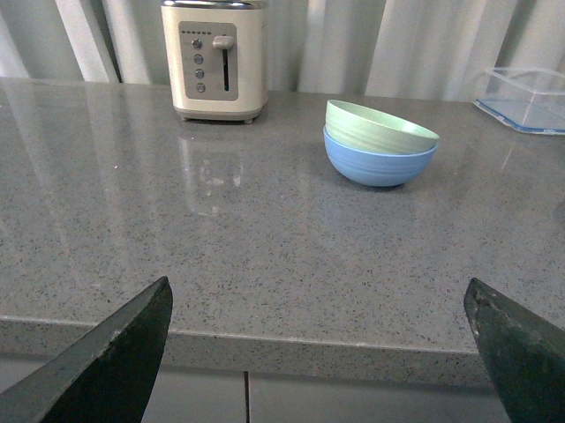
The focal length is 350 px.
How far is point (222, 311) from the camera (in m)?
0.254
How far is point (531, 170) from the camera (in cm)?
49.4
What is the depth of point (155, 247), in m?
0.313
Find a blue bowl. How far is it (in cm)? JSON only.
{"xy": [379, 164], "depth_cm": 37.5}
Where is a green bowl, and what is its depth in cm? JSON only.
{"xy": [379, 129], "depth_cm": 36.7}
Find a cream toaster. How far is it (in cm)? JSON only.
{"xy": [214, 59], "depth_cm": 51.9}
